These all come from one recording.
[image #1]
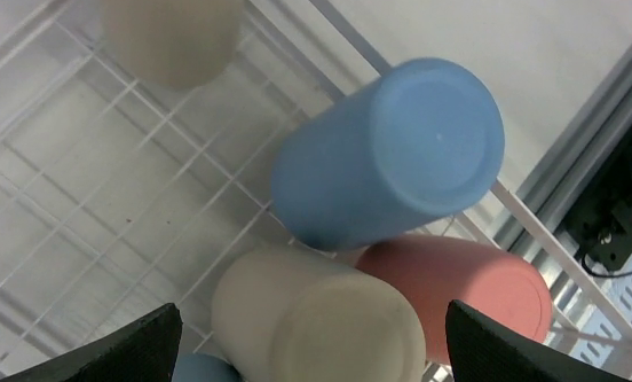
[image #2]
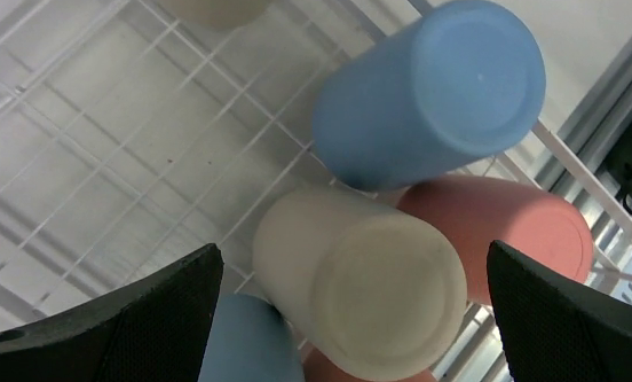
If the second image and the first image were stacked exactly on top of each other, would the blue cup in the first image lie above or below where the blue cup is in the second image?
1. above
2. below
2
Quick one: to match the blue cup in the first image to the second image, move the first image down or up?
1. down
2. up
2
